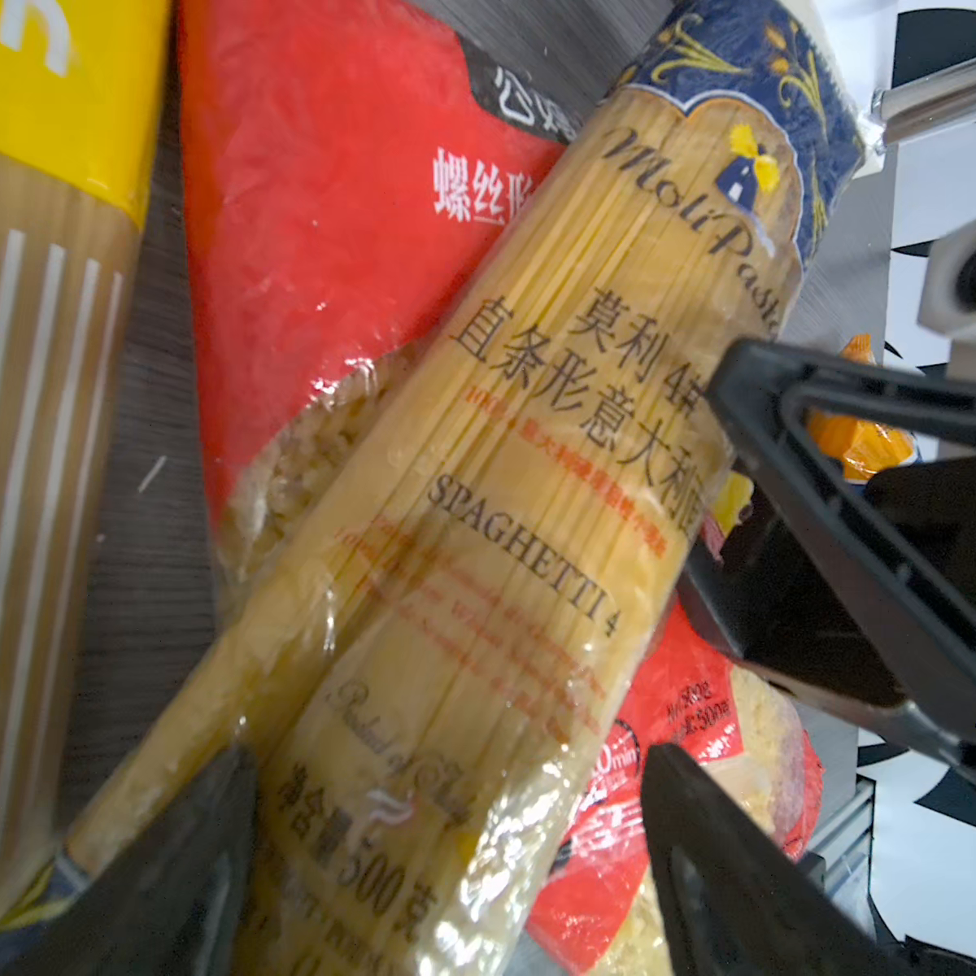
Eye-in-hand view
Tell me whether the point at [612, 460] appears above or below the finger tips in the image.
The point at [612, 460] appears above the finger tips in the image.

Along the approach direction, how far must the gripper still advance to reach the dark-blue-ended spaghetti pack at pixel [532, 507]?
Ignoring sideways offset, the dark-blue-ended spaghetti pack at pixel [532, 507] is ahead of the fingertips along the gripper's pointing direction by 2.6 centimeters.

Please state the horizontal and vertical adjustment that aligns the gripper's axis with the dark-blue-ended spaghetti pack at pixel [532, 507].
The in-plane displacement from the gripper axis to the dark-blue-ended spaghetti pack at pixel [532, 507] amounts to 1.7 centimeters right and 3.6 centimeters up.

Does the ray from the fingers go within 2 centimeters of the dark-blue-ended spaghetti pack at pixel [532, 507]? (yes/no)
no

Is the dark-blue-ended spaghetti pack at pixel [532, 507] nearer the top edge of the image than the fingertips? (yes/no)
Yes.

